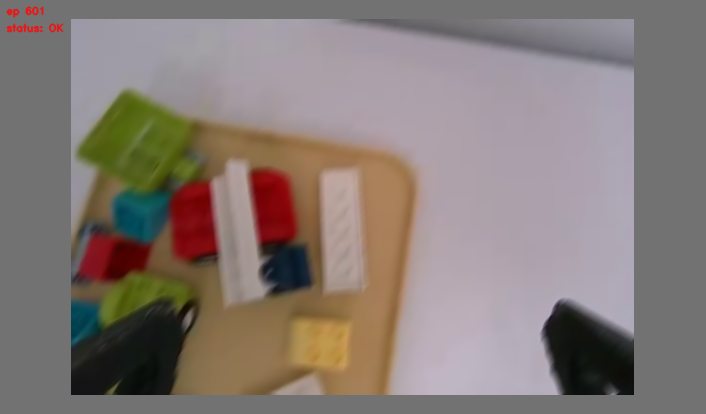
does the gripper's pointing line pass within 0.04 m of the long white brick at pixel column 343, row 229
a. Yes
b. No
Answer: b.
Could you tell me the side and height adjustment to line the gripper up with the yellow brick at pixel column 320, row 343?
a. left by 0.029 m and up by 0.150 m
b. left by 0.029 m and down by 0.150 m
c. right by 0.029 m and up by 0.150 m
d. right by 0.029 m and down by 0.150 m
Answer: b.
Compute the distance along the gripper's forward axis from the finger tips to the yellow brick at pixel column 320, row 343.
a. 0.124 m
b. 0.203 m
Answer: a.
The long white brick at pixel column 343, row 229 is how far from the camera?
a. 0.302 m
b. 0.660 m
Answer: a.
